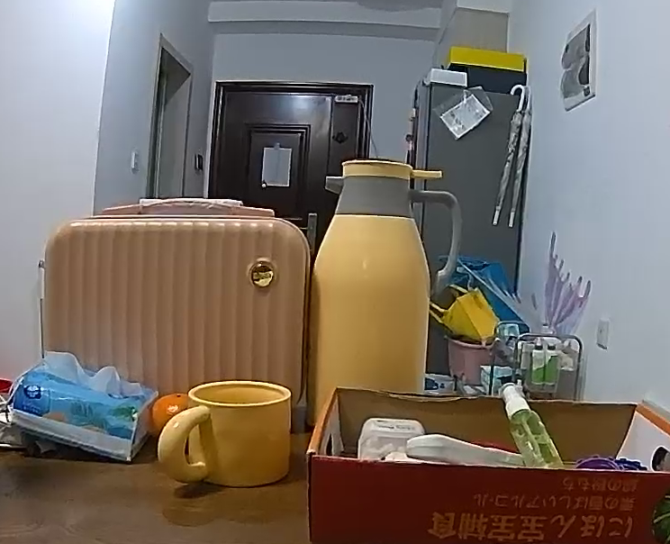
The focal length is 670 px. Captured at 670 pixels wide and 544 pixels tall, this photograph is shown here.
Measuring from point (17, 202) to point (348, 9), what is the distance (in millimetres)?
2916

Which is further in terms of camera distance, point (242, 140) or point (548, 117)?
point (242, 140)

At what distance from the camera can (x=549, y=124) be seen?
2.91 metres

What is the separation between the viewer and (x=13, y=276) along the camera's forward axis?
2861mm

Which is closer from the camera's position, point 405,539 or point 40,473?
point 405,539

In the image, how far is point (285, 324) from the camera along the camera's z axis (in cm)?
73.4

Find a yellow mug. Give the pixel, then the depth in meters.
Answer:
(238, 433), 0.566 meters

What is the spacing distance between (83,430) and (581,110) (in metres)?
2.37

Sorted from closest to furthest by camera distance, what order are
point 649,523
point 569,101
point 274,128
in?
point 649,523 → point 569,101 → point 274,128

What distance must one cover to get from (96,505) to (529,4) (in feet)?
11.48

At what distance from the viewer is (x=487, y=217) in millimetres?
3313

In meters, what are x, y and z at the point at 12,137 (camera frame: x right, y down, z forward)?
(-1.488, -0.678, 2.840)

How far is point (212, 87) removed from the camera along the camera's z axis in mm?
5032

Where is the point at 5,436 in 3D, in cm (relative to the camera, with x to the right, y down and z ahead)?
(-34.7, 15.5, 63.0)

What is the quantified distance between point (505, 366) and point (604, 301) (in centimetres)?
51.8

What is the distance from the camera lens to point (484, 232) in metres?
3.32

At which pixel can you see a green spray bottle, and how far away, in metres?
(526, 427), 0.607 metres

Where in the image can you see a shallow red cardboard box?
(517,517)

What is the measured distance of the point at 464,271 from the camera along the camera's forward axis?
2.99 meters

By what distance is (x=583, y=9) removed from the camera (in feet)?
8.08
